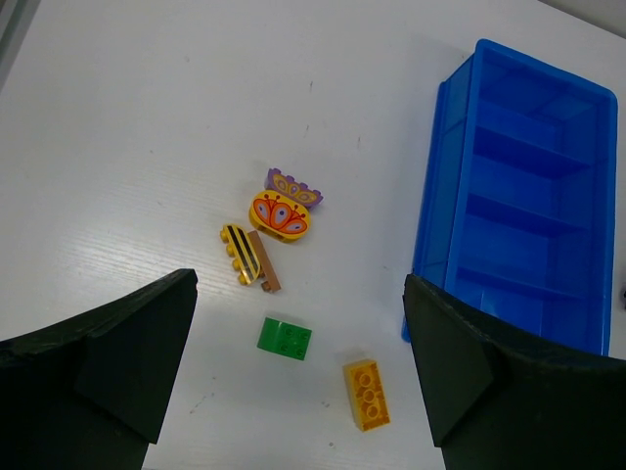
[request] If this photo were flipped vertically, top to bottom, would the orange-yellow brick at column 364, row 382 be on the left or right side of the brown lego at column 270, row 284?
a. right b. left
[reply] a
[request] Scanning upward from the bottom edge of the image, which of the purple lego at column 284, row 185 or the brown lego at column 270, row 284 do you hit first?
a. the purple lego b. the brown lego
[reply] b
